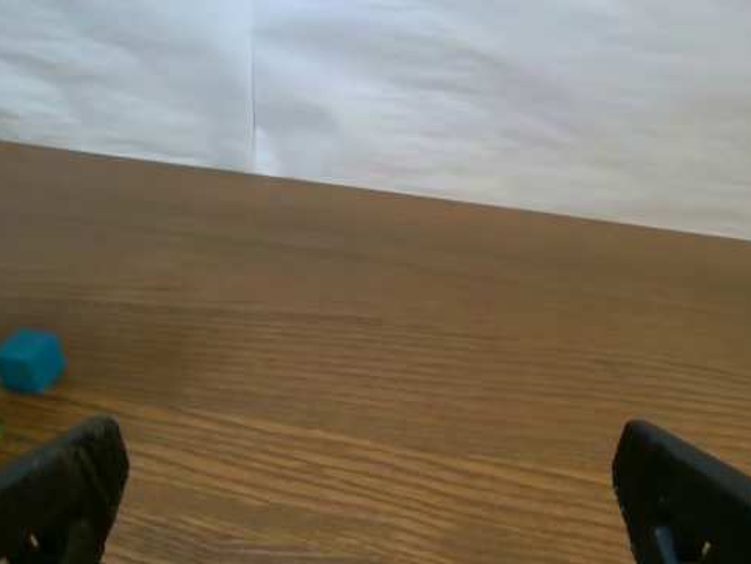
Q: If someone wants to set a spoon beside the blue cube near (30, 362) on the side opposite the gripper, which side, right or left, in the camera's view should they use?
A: Left.
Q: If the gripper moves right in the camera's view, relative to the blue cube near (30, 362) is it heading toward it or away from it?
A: Away from it.
